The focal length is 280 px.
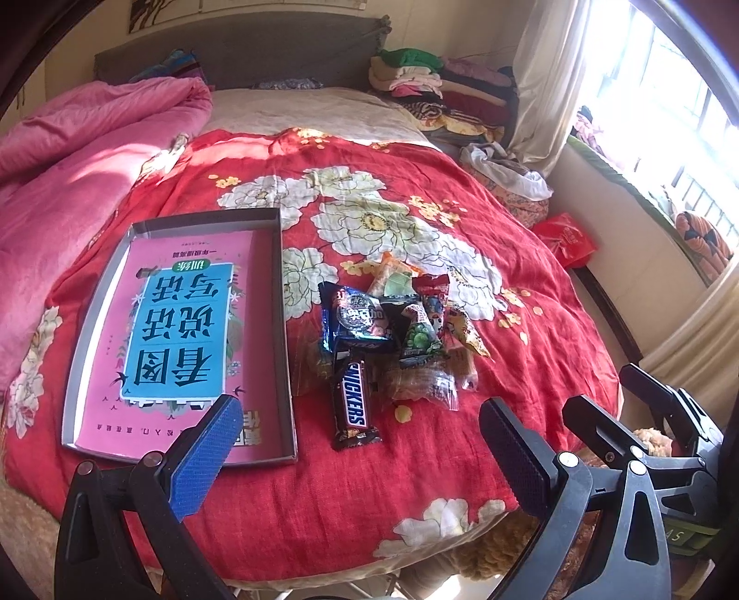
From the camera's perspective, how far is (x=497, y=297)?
0.36 metres

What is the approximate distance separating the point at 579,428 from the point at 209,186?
55.1cm

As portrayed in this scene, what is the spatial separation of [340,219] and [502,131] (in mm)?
1716

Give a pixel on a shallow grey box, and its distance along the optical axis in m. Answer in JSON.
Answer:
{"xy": [264, 323], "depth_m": 0.273}

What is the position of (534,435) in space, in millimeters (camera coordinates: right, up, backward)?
(58, -40, -78)

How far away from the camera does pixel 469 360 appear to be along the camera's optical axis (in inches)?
9.92

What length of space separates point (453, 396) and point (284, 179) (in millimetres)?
438

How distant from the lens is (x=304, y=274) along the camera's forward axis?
324mm

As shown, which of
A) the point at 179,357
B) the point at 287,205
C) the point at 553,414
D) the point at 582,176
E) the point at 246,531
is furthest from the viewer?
the point at 582,176

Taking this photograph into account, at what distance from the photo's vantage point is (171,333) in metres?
0.24

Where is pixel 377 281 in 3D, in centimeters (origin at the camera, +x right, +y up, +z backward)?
(1.4, 3.7, -29.7)

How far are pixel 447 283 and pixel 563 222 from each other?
1.50 meters

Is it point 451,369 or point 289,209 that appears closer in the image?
point 451,369

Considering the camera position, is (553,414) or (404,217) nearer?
(553,414)

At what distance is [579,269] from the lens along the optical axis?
131.1 centimetres

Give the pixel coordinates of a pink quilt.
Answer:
(69, 176)

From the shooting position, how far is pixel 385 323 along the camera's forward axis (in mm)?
248

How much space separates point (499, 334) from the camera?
0.31 meters

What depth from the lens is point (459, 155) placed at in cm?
143.7
